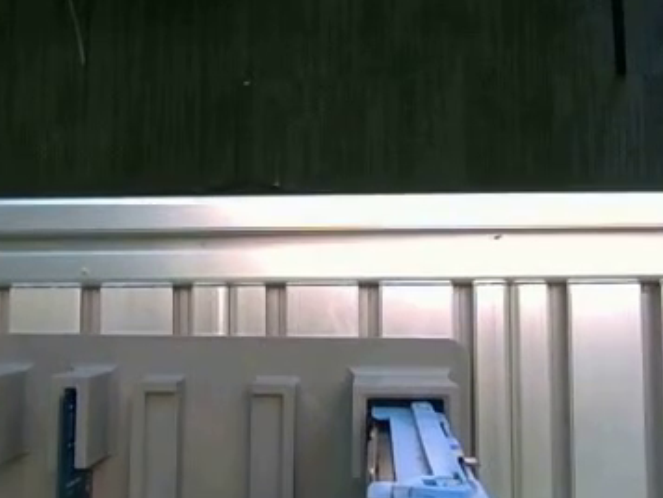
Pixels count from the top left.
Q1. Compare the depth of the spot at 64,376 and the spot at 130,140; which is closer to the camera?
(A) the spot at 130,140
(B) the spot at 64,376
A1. B

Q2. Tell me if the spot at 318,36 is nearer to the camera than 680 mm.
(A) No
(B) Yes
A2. A

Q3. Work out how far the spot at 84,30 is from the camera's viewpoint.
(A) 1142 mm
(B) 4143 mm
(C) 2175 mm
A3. A

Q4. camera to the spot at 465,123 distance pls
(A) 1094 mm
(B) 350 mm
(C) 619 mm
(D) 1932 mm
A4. A

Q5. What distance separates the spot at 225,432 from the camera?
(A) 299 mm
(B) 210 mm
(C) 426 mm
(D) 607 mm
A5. A

